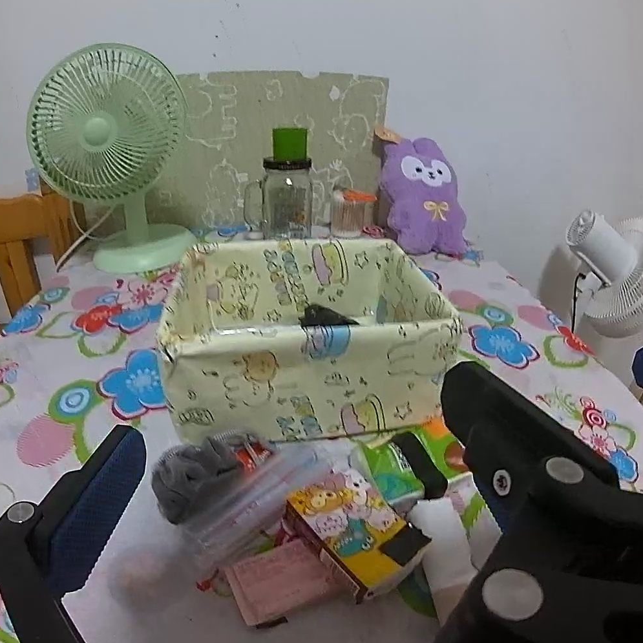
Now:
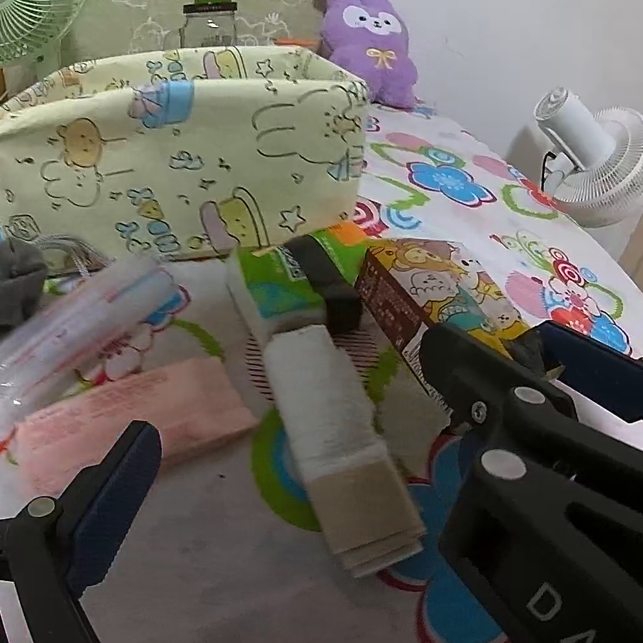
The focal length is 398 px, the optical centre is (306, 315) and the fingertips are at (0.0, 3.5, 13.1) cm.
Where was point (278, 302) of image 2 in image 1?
[394, 488]
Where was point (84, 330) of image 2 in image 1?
[269, 503]
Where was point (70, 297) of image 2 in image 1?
[255, 478]
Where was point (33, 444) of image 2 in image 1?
[245, 582]
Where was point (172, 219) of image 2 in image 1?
[319, 415]
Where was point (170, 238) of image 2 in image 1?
[316, 427]
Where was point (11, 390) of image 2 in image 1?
[217, 546]
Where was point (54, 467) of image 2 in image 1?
[269, 597]
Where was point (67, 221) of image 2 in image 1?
[239, 416]
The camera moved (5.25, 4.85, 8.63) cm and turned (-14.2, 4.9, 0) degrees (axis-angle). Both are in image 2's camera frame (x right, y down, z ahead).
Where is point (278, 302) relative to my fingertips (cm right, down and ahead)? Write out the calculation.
Match in image 1: (394, 488)
Lens distortion: too large to triangulate
Depth ≈ 16.0 cm
Right of the camera = (x - centre x) · depth / focal length = (278 - 306) · 16.0 / 398 = -1.1 cm
Down from the camera = (y - centre y) · depth / focal length = (302 - 315) · 16.0 / 398 = -0.5 cm
From the fingertips = (right, down, depth) - fingertips = (-1.1, -0.5, 16.0) - (0.0, 3.5, 13.1) = (-1.1, -4.0, 2.9) cm
Between the fingers? no
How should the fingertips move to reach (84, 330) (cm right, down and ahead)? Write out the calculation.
Match in image 1: (269, 503)
Lens distortion: too large to triangulate
Depth ≈ 14.4 cm
Right of the camera ≈ -9.0 cm
Down from the camera ≈ 0.6 cm
From the fingertips = (right, down, depth) - fingertips = (-9.0, 0.6, 14.4) - (0.0, 3.5, 13.1) = (-9.0, -2.9, 1.3) cm
Between the fingers? no
